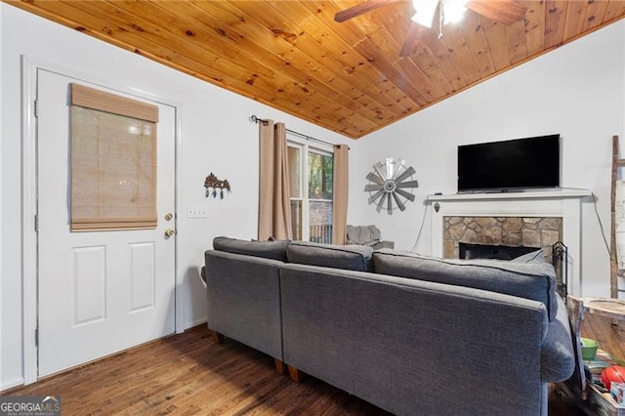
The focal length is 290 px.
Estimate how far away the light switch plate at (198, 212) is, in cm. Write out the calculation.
Opposite edges: (186, 211), (207, 211)
Actual span ~ 19.2 cm
Apparent span = 207 - 186 = 21 px
Distance from the camera = focal length * actual span / apparent span = 290 * 19.2 / 21 = 265.1 cm
